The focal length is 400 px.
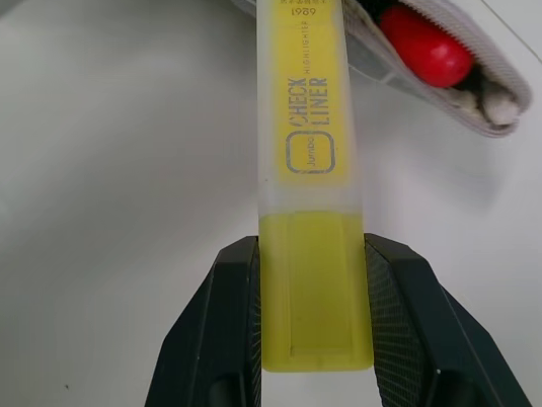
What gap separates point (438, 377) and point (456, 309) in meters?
0.013

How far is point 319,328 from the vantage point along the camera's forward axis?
0.084 meters

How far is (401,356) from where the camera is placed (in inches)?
2.60

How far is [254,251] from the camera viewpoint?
8.6 centimetres

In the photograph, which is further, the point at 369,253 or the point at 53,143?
the point at 53,143

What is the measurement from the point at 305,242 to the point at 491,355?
42 millimetres

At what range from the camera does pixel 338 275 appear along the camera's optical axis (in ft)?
0.286

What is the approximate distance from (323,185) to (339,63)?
0.037 meters

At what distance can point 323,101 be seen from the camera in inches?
4.05

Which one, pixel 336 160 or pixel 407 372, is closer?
pixel 407 372

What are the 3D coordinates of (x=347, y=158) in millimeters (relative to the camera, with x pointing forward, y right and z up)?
(98, 19, 11)

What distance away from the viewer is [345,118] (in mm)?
102

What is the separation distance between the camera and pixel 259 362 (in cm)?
7.5

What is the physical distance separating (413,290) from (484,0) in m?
0.255

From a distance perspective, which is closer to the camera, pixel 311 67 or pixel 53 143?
pixel 311 67

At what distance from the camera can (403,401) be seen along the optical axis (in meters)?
0.066

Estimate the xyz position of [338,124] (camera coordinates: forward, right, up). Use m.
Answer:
(0.101, 0.017, 0.020)

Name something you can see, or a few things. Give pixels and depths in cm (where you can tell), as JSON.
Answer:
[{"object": "yellow highlighter", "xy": [311, 143], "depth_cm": 9.8}, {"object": "red marker", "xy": [426, 48]}]
